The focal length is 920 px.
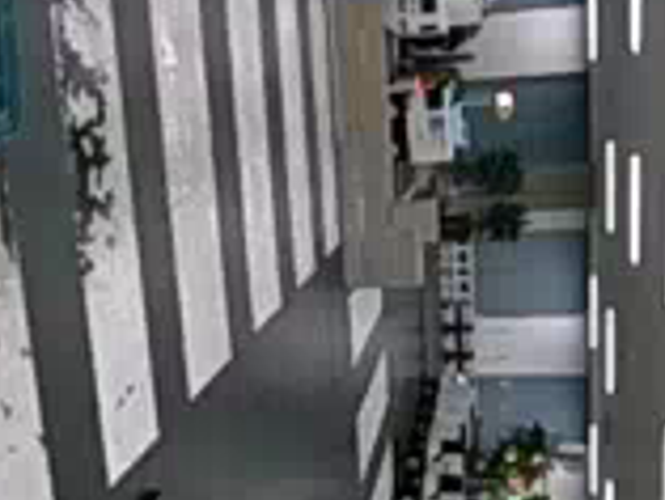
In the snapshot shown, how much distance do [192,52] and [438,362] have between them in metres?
11.03

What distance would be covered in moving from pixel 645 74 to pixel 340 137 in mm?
4215

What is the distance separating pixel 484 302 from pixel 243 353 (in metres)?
10.36

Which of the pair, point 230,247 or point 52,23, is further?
point 230,247

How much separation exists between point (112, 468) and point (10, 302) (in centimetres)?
73.4

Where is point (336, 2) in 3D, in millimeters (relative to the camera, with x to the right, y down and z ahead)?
(12, -1766, 6705)

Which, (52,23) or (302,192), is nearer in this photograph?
(52,23)

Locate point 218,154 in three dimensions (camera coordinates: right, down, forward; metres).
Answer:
(-0.473, -0.384, 3.746)

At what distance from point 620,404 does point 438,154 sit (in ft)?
14.55

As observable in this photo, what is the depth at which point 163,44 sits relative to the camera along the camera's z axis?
10.284 feet

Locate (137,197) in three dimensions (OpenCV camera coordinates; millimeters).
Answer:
(-617, -165, 2871)

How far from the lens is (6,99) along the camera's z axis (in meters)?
0.36

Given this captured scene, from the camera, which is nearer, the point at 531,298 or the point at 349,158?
the point at 349,158

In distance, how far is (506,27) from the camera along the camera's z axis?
13501 millimetres

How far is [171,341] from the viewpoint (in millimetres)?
3099

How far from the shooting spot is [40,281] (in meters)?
2.21

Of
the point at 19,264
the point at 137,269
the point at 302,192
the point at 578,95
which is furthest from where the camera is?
the point at 578,95

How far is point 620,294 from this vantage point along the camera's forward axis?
11569 millimetres

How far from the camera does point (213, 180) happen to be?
3.65 metres

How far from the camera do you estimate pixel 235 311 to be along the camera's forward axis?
3.88 metres

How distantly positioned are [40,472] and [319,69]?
424.1 cm

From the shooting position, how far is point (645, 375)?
975.4 cm

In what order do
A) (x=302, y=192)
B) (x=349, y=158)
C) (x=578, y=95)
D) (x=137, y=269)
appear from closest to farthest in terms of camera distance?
(x=137, y=269), (x=302, y=192), (x=349, y=158), (x=578, y=95)
